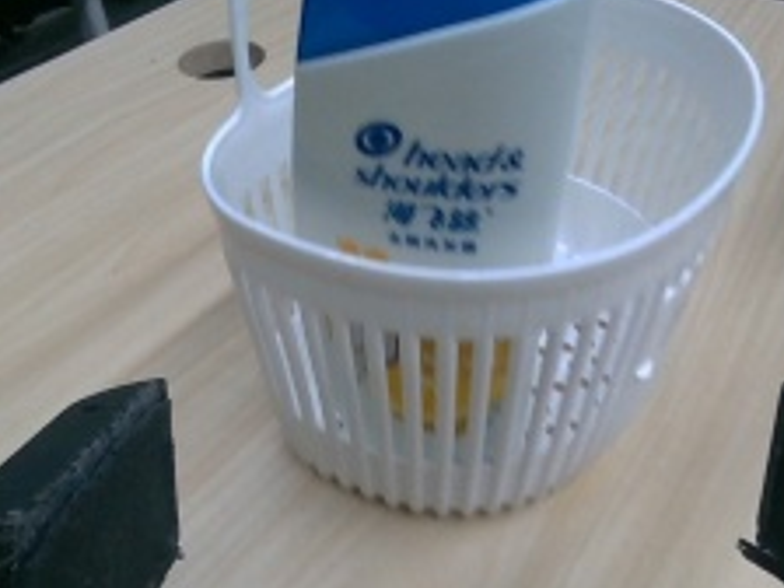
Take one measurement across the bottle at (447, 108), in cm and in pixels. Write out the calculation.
Actual size ≈ 5.6 cm
Opposite edges: (295, 108), (582, 108)
Apparent size = 582 − 295 = 287 px
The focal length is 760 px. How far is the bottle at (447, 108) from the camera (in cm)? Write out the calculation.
Distance = focal length × actual size / apparent size = 760 × 5.6 / 287 = 14.8 cm
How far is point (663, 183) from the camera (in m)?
0.241
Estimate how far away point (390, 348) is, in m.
0.174
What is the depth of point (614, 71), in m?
0.246
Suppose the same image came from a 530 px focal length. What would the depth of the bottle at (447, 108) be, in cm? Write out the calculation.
Distance = focal length × actual size / apparent size = 530 × 5.6 / 287 = 10.3 cm
